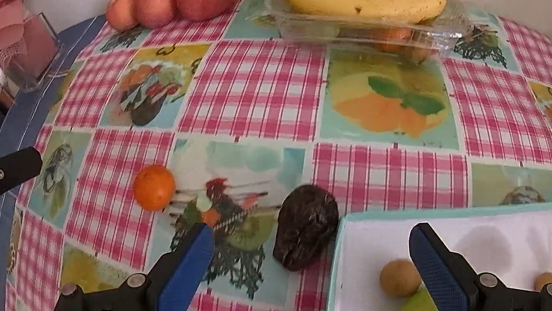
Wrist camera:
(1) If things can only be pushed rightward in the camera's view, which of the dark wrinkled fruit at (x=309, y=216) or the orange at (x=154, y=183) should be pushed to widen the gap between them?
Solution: The dark wrinkled fruit
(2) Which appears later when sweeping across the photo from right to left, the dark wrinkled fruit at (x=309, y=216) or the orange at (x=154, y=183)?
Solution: The orange
